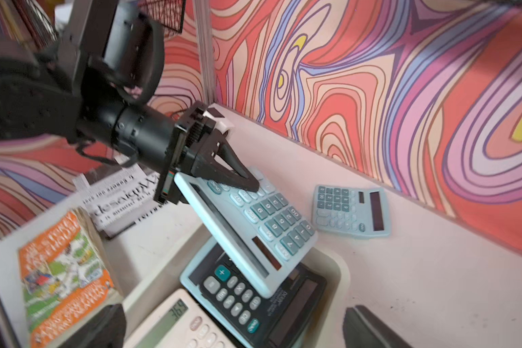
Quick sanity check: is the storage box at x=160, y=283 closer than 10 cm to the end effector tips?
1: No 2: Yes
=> 1
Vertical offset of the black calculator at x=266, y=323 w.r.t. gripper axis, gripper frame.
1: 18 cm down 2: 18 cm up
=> 1
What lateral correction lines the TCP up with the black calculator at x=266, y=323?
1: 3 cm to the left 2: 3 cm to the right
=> 2
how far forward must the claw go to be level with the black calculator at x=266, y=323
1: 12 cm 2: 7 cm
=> 1
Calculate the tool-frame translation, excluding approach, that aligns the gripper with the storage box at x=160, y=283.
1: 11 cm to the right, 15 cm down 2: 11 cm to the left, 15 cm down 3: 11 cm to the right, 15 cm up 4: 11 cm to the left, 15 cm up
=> 2
